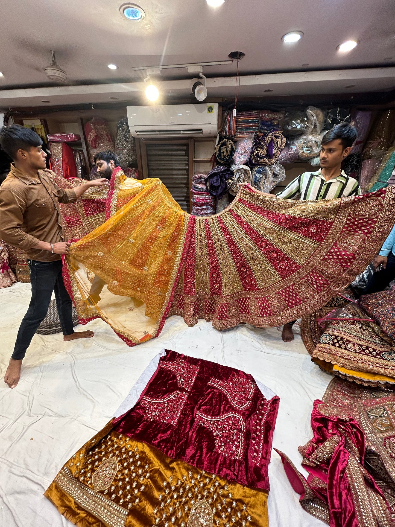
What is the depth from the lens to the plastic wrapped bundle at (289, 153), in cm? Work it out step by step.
Edges: (288, 142), (288, 163)
Actual size parallel to the image plane ≈ 28.1 cm
Size in pixels = 163 - 142 = 21 px
Focal length ≈ 210 px
Distance from the camera = focal length · actual size / size in pixels = 210 · 28.1 / 21 = 281.0 cm
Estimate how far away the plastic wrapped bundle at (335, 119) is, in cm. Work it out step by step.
Edges: (323, 123), (350, 114)
Actual size parallel to the image plane ≈ 34.8 cm
Size in pixels = √((350 - 323)² + (123 - 114)²) = 28 px
Distance from the camera = focal length · actual size / size in pixels = 210 · 34.8 / 28 = 261.0 cm
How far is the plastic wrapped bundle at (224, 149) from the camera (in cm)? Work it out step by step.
Edges: (224, 138), (224, 164)
Actual size parallel to the image plane ≈ 36.4 cm
Size in pixels = 164 - 138 = 26 px
Distance from the camera = focal length · actual size / size in pixels = 210 · 36.4 / 26 = 294.0 cm
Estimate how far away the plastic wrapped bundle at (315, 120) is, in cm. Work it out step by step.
Edges: (310, 105), (309, 135)
Actual size parallel to the image plane ≈ 37.3 cm
Size in pixels = √((310 - 309)² + (135 - 105)²) = 30 px
Distance from the camera = focal length · actual size / size in pixels = 210 · 37.3 / 30 = 261.1 cm
